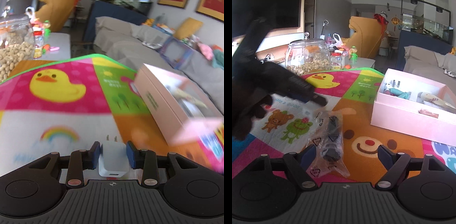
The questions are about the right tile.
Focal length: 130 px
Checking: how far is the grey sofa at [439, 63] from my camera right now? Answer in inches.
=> Estimated at 56.8 inches.
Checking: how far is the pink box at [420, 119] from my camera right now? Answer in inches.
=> Estimated at 7.6 inches.
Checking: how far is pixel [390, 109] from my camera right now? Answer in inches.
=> Estimated at 8.2 inches.
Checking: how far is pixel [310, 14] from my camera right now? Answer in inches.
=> Estimated at 90.2 inches.
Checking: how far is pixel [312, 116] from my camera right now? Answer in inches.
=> Estimated at 10.3 inches.
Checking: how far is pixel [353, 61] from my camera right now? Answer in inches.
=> Estimated at 48.5 inches.
